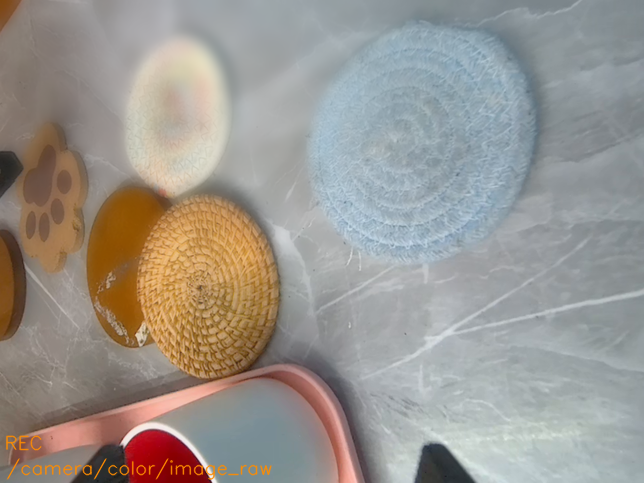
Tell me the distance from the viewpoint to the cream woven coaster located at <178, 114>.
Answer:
292 mm.
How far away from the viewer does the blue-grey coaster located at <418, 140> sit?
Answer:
212 mm.
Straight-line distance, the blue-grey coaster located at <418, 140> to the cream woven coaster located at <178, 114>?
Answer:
167 mm.
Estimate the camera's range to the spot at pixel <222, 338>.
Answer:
272 mm.
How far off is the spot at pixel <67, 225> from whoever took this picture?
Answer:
366 mm.
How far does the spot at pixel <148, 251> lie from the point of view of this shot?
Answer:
292 mm.
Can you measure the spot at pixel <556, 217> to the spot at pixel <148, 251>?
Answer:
234 mm.
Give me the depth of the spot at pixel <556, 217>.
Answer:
190 mm.
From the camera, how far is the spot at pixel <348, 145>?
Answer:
230 mm.
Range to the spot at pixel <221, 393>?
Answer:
228 mm.
